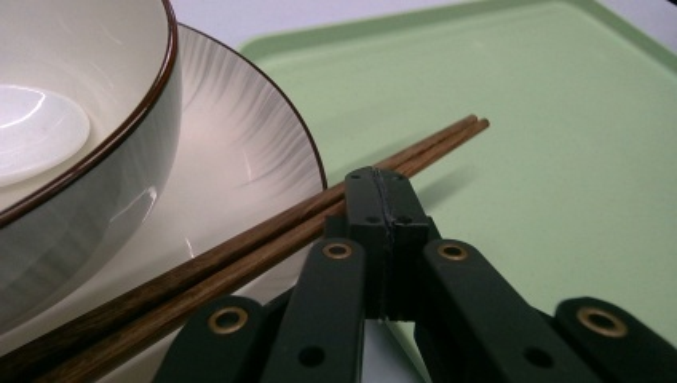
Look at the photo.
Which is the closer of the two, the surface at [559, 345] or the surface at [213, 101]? surface at [559, 345]
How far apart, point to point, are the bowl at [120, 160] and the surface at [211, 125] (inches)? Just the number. 3.4
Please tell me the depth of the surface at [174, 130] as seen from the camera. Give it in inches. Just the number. 3.2
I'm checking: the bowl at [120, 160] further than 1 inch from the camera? Yep.
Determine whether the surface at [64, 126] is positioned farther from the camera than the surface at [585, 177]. Nope.
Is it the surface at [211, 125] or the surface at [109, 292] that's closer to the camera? surface at [109, 292]
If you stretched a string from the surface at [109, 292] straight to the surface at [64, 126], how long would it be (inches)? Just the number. 2.2
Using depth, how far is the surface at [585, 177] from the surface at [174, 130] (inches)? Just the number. 8.5
